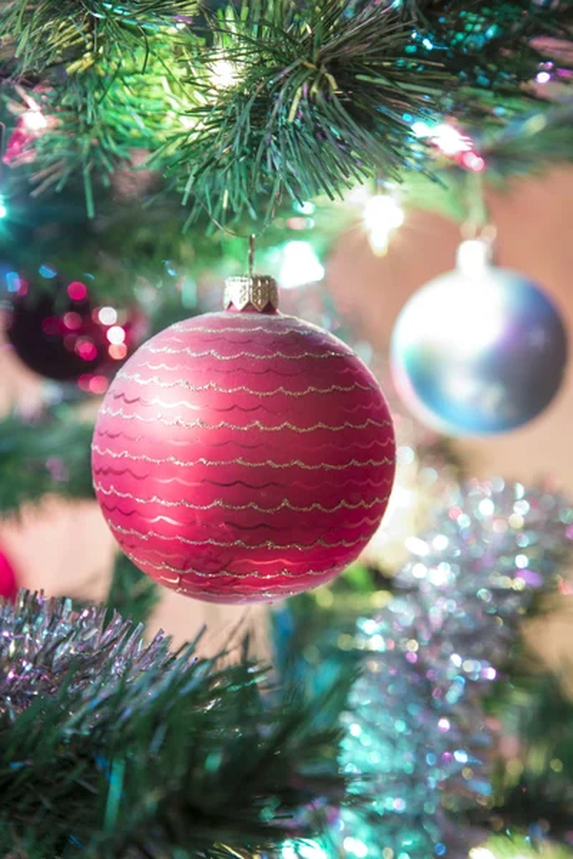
From the viewpoint of this photo, the silver ball ornament near (479, 348) is 52.4 cm away.
The depth at the ornament gold cap is 33.4 cm.
The camera sees the spot at pixel (171, 437) at a depth of 30.8 cm.
Out of the spot at pixel (292, 122) and the spot at pixel (543, 133), the one further from the camera is the spot at pixel (543, 133).
From the lens, the red christmas ball ornament near (242, 454) is about 30.4 cm away.
Along the camera's viewing axis, the spot at pixel (169, 417) is 30.9 cm out.
distance from the ornament gold cap near (251, 292) to the spot at pixel (543, 133) is roughly 21.9 cm
